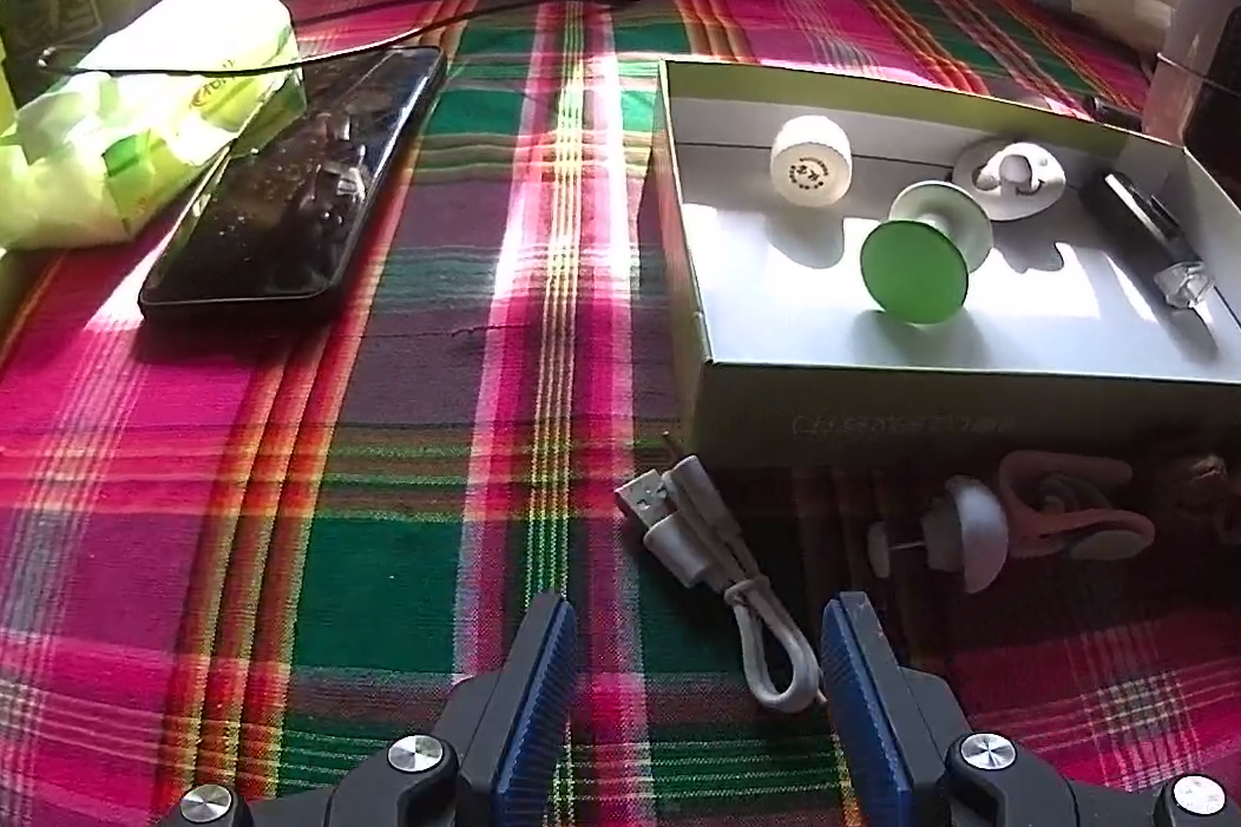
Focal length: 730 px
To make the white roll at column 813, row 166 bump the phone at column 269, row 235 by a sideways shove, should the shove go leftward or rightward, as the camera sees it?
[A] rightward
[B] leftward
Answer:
[B]
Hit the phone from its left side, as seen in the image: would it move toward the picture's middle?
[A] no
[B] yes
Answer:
[B]
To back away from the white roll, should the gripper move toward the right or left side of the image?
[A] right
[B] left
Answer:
[B]
